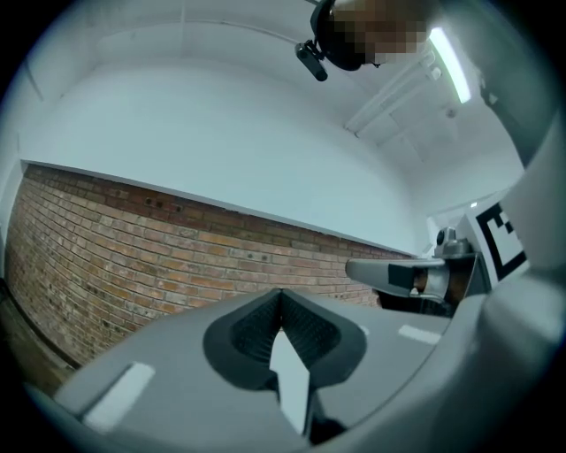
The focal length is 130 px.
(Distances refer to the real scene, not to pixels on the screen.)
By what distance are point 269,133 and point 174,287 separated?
1.035 meters

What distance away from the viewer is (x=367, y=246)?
3.717 feet

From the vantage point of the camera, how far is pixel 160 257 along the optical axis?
0.505m

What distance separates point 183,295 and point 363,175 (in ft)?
5.377

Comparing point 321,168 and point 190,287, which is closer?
point 190,287

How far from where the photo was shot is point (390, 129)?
1.314 m

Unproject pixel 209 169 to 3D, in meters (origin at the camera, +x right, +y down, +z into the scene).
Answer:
(-0.353, -0.273, 0.570)

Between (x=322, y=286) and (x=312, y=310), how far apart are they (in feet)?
2.919

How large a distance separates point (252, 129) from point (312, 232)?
0.780m

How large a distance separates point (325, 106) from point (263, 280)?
1.847m

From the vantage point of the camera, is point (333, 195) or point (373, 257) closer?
point (333, 195)

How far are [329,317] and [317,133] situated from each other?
1.288m

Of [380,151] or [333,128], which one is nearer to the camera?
[333,128]

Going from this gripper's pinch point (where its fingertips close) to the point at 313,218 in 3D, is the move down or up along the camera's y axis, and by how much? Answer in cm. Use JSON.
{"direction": "up", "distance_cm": 9.3}

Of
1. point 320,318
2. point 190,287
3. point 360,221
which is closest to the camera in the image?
point 320,318

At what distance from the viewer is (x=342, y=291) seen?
0.906 metres

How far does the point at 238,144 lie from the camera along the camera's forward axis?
0.661m

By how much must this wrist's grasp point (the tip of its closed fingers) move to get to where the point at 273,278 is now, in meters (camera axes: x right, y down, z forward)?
(-0.056, 0.243, 0.613)

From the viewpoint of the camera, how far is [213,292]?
57.9cm

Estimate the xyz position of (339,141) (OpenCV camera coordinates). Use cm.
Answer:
(54.9, -82.0, 110.7)

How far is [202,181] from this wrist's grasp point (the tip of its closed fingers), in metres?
0.630

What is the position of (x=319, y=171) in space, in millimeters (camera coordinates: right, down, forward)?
(260, -382, 874)

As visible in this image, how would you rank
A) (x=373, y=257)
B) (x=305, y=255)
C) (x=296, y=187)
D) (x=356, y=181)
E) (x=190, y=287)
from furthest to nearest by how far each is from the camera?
1. (x=373, y=257)
2. (x=356, y=181)
3. (x=305, y=255)
4. (x=296, y=187)
5. (x=190, y=287)

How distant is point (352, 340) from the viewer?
0.042 metres

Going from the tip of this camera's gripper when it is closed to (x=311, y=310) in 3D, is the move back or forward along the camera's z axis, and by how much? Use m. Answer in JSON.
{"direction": "back", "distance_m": 0.041}

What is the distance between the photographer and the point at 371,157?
135.8 centimetres

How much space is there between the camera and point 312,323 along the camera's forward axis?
0.067 m
